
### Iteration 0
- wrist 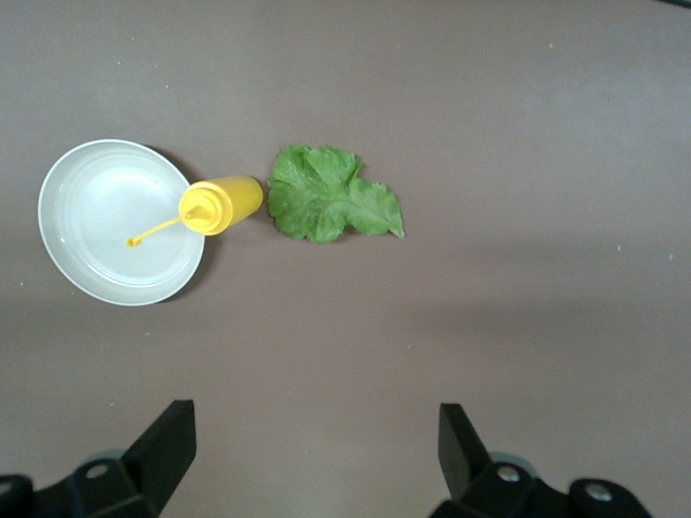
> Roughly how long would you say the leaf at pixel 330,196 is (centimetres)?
14.8 centimetres
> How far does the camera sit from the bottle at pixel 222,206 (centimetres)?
35.9 centimetres

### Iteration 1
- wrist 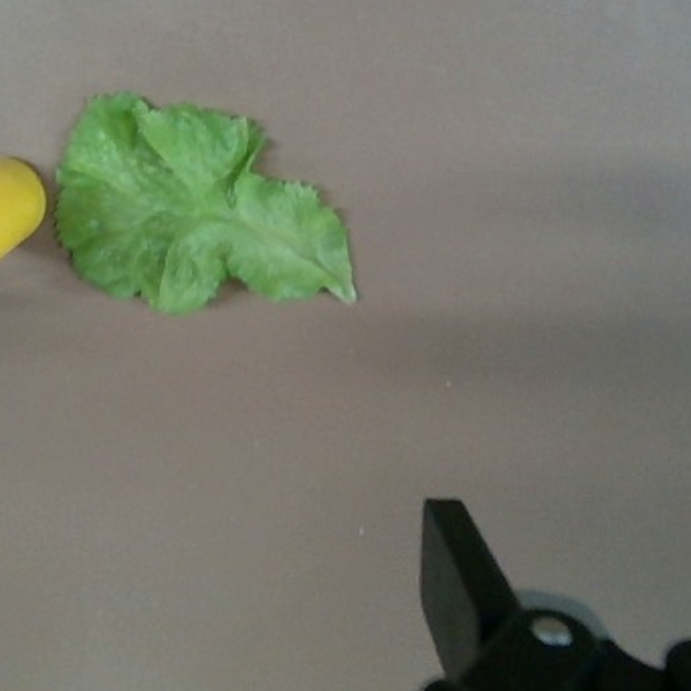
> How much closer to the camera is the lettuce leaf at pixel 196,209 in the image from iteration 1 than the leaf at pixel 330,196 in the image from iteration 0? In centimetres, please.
7.8 centimetres
